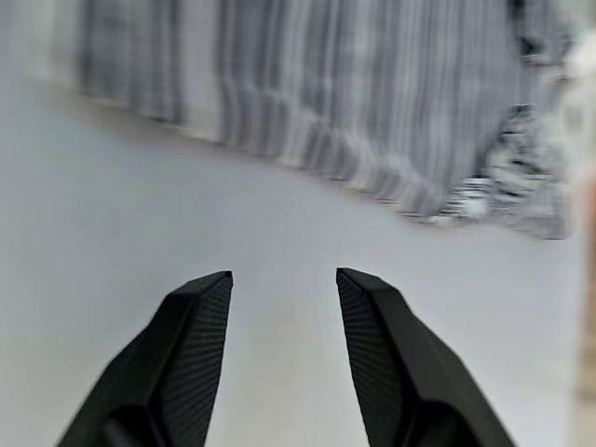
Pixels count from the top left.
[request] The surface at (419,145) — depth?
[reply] Maybe 183 millimetres.
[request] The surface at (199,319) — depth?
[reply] Maybe 70 millimetres.
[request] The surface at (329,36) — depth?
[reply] Maybe 139 millimetres.
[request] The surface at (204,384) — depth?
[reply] Maybe 74 millimetres.
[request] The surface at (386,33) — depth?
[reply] Maybe 159 millimetres.
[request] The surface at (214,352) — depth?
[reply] Maybe 81 millimetres.
